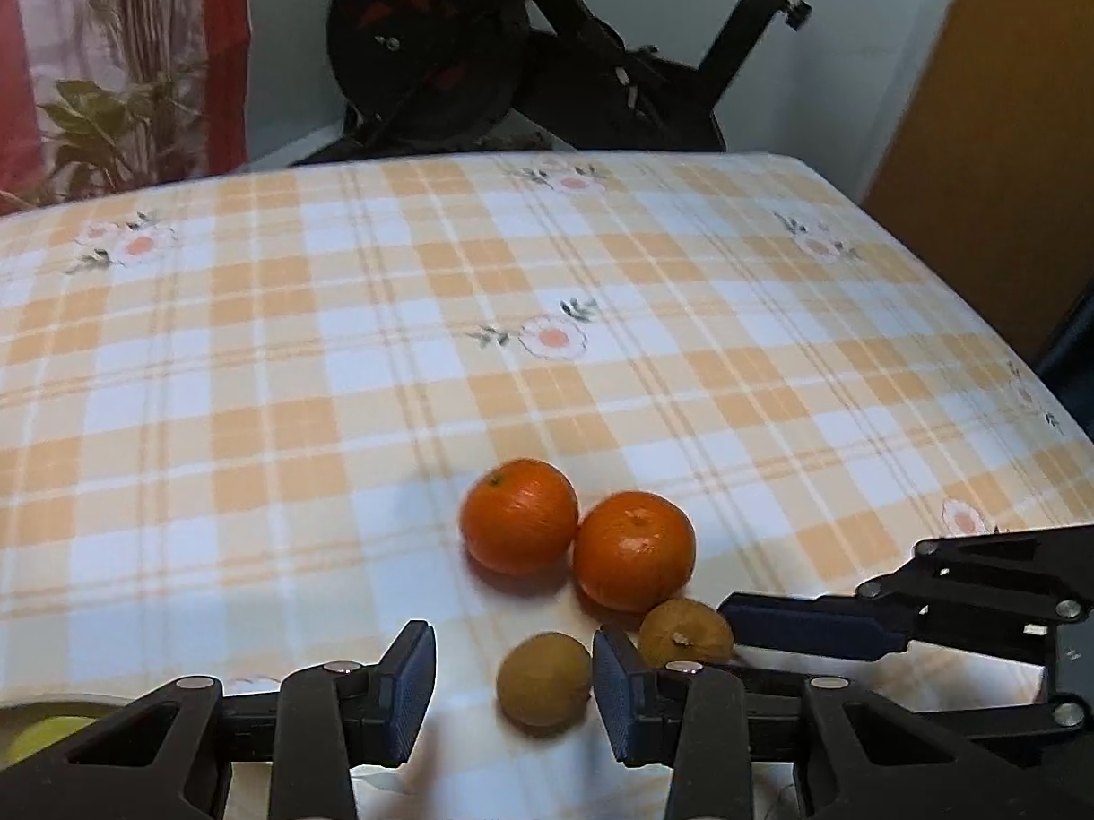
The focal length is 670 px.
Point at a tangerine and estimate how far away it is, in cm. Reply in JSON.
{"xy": [522, 513], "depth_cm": 19.9}
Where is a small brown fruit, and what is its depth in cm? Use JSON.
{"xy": [542, 684], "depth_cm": 17.8}
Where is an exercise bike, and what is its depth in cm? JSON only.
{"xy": [432, 44], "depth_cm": 107.8}
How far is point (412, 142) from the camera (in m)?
1.29
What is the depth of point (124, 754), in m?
0.08
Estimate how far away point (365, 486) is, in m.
0.23
